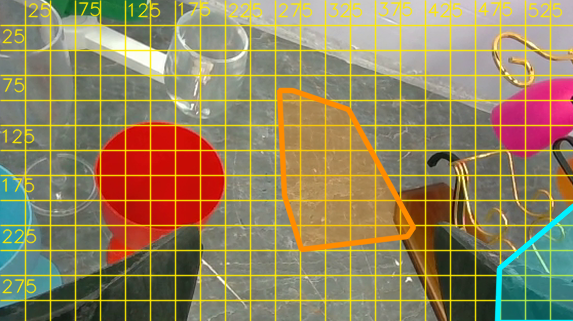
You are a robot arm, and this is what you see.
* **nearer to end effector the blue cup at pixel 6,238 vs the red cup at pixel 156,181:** red cup
